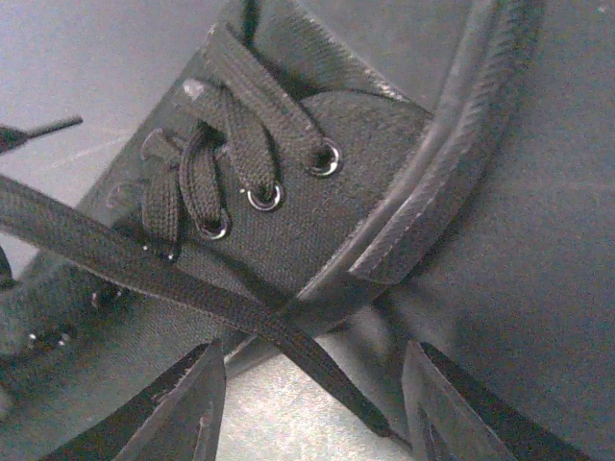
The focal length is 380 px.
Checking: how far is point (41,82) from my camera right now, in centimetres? It's roughly 21cm from the lens.
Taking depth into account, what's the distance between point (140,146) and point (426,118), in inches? My estimate is 3in.
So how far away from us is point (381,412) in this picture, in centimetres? The depth is 11cm.
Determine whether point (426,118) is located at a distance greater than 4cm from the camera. Yes
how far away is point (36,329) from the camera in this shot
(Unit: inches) It's 3in away.
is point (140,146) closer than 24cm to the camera Yes
